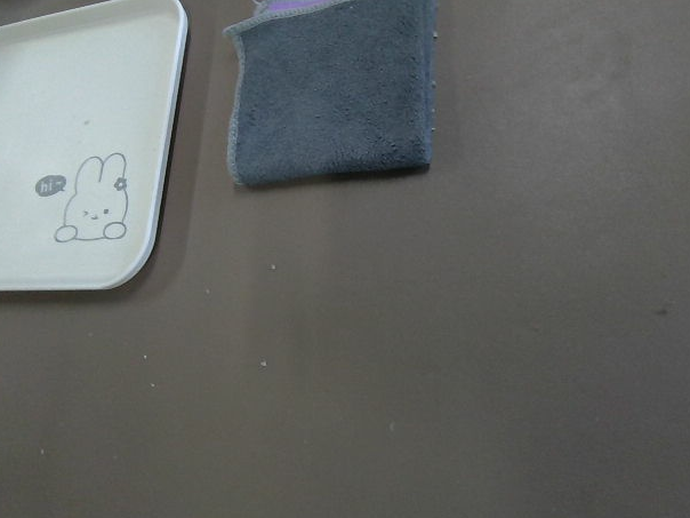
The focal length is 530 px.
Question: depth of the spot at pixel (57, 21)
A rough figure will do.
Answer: 42 centimeters.

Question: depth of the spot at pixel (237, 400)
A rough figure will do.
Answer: 30 centimeters.

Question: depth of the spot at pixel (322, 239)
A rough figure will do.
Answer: 30 centimeters.

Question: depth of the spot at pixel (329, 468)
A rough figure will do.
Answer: 27 centimeters.

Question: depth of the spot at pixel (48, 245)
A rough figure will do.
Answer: 37 centimeters.

